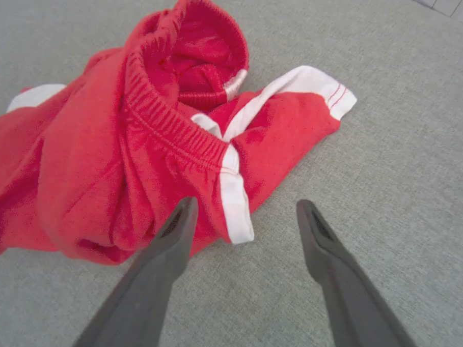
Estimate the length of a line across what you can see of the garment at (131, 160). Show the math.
Physical size ≈ 15.5 cm
Edge pixels: (62, 252), (236, 24)
Apparent size = √((236 - 62)² + (252 - 24)²) = 287 px
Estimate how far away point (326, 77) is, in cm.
16.9
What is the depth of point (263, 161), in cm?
14.2
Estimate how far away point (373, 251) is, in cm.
14.1
